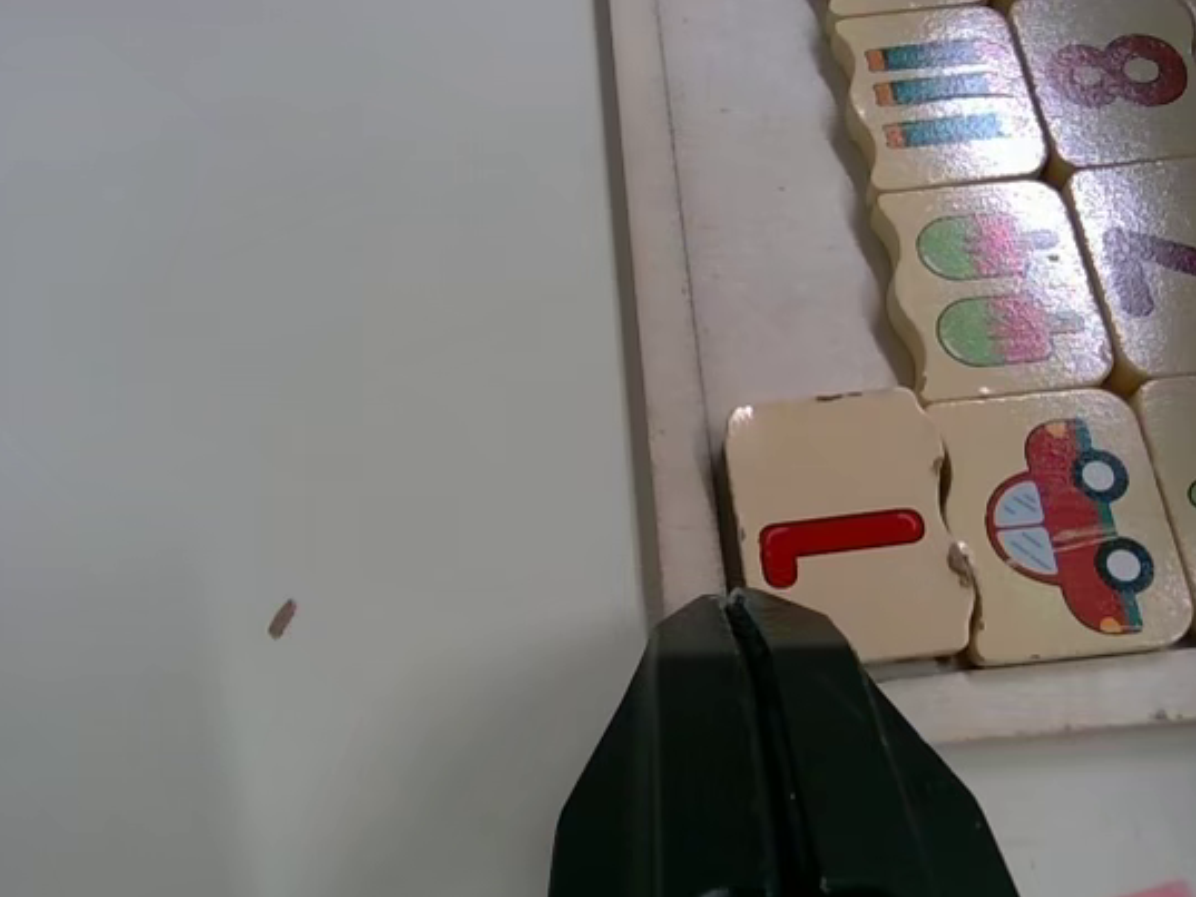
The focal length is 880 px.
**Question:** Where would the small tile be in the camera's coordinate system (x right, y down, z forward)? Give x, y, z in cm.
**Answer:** (5.2, -0.4, 11.3)

